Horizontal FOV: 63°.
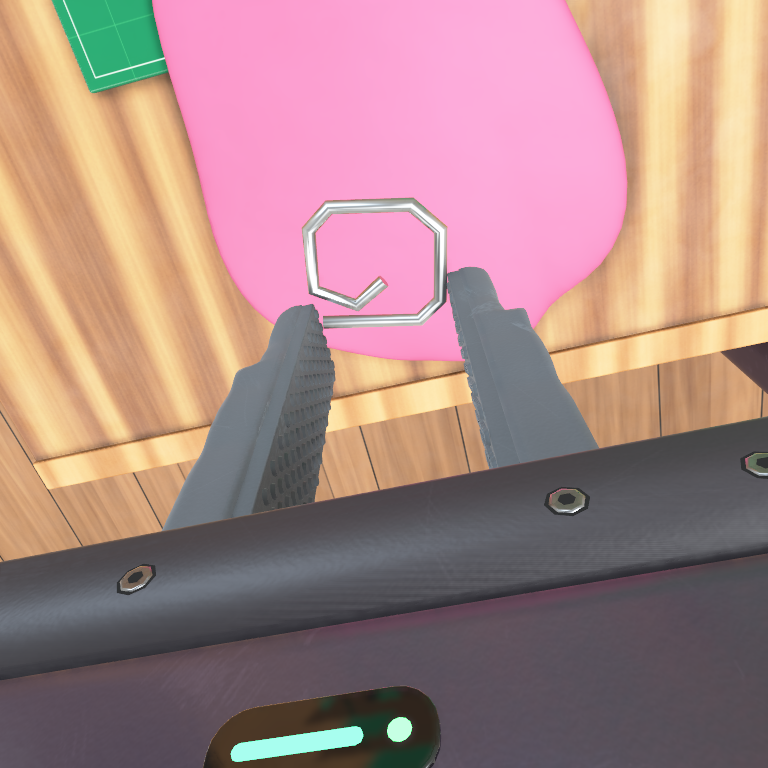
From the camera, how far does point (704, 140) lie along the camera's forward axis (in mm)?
432

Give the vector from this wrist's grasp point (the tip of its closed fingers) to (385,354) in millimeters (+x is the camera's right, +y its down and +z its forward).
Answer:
(0, -6, 317)

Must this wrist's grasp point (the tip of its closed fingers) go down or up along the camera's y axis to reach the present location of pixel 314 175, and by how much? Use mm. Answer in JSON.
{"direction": "up", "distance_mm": 123}

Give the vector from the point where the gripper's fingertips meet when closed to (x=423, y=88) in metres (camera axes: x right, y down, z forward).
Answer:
(0.023, -0.167, 0.206)

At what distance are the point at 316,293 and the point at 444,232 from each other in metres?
0.039

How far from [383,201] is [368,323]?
35 mm

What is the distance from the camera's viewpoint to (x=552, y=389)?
0.356 feet

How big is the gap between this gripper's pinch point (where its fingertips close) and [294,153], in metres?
0.273

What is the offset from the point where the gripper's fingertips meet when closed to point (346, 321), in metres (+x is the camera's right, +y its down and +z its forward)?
(-0.012, -0.001, -0.004)

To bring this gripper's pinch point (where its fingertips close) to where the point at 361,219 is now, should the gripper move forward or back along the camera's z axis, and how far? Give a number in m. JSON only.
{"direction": "forward", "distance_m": 0.249}

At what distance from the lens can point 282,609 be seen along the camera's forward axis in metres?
0.064

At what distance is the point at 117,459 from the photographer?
55.1 cm

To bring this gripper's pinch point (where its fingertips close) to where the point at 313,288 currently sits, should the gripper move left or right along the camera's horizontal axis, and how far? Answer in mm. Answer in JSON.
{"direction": "left", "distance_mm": 21}

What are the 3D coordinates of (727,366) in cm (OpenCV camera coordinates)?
(73.6, -3.8, 133.8)

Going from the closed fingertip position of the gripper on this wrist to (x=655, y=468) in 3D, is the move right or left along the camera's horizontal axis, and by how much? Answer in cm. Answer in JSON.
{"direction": "right", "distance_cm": 2.9}

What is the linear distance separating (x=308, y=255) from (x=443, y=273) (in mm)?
38

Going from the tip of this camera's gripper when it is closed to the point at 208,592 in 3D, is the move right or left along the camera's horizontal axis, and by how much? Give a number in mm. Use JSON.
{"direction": "left", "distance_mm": 21}

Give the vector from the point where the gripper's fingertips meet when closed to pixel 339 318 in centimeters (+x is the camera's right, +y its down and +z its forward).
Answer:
(-1.4, -0.1, -0.4)

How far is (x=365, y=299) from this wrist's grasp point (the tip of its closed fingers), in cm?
1.2

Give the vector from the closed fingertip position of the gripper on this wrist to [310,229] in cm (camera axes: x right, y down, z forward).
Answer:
(-2.1, -2.4, -1.7)
